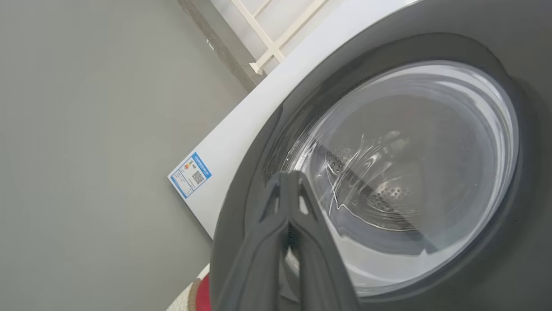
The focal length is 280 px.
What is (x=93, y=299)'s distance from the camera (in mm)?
479

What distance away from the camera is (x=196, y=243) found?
2.347ft

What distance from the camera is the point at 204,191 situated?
746 mm

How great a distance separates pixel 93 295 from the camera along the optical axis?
1.589ft

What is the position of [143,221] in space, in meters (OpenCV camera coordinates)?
(-0.305, 0.154, 0.643)

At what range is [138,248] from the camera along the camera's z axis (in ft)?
1.950

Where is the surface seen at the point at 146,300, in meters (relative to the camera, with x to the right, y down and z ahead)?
(-0.257, 0.288, 0.544)

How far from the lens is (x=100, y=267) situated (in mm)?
518

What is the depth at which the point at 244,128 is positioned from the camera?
66.5 cm

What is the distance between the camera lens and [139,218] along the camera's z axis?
64.2 centimetres

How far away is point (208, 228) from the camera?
2.440ft

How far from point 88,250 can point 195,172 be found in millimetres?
310

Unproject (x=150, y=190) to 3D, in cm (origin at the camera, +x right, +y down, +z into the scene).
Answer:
(-32.0, 8.8, 70.8)
